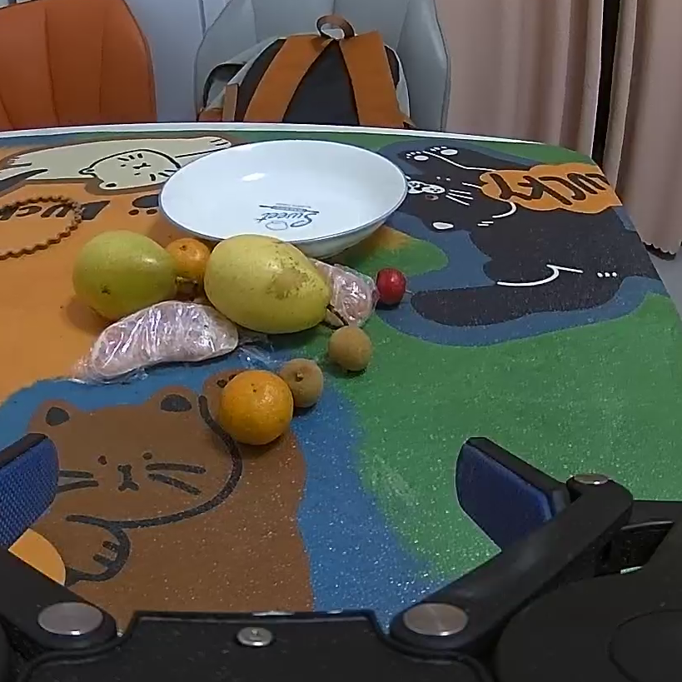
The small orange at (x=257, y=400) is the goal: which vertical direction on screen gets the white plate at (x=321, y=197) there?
down

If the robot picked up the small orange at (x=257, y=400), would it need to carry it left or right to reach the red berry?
right

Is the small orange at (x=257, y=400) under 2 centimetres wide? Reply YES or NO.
NO

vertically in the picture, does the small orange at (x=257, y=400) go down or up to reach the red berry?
up

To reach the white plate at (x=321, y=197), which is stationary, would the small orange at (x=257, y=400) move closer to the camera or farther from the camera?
farther

